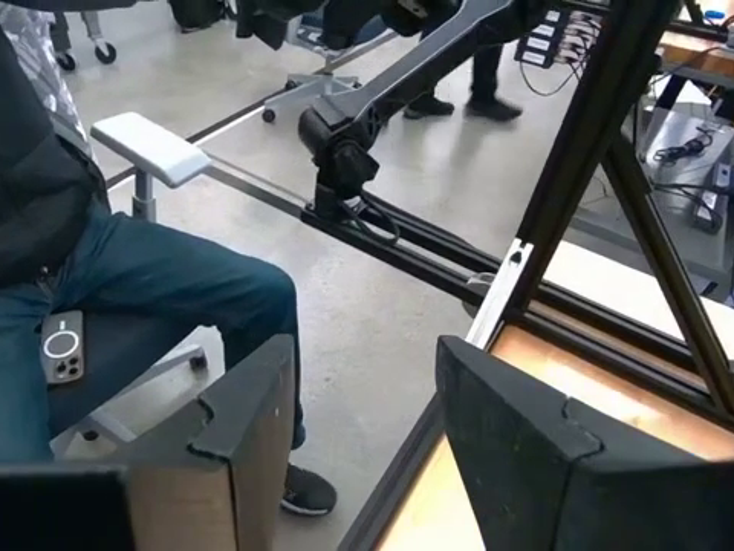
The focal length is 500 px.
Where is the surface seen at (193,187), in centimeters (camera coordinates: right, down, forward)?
(-75.9, -38.4, 210.9)

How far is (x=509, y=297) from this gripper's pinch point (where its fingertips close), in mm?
443

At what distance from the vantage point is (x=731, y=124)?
2.516m

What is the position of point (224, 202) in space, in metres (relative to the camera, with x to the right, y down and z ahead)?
(-0.604, -0.307, 2.050)

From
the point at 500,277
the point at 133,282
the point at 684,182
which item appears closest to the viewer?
the point at 500,277

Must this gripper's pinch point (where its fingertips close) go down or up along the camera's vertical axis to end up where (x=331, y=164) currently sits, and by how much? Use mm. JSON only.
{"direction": "up", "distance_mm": 147}

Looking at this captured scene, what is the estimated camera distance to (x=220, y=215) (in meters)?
1.986

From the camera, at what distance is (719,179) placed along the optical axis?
208.5cm

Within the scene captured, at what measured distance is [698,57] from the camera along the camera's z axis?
4.550 ft

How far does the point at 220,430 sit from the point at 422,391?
1464mm

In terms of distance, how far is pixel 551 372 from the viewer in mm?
527

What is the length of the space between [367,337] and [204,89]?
1.981m

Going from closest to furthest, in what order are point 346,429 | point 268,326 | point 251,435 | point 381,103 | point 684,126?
point 251,435 < point 381,103 < point 268,326 < point 346,429 < point 684,126

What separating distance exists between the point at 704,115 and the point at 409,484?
2.871 metres

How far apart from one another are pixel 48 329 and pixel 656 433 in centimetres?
70.7

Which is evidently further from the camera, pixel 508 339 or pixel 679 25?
pixel 679 25

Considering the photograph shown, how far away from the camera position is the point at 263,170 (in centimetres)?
225.0

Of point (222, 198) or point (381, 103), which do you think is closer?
point (381, 103)

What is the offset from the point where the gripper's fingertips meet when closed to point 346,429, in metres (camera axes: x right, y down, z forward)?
(-0.060, 0.401, 1.246)

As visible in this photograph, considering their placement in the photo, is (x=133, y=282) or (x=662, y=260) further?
(x=133, y=282)

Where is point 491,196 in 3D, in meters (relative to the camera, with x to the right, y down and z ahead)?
(0.521, -0.333, 2.146)

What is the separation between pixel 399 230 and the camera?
64.7 centimetres

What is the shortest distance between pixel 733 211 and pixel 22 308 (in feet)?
7.307

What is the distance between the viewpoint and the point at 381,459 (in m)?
1.307

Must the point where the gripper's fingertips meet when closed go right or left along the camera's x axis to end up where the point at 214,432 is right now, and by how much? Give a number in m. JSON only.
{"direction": "left", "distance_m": 0.021}

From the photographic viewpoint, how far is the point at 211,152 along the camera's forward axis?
232.1 centimetres

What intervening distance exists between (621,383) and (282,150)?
2102 mm
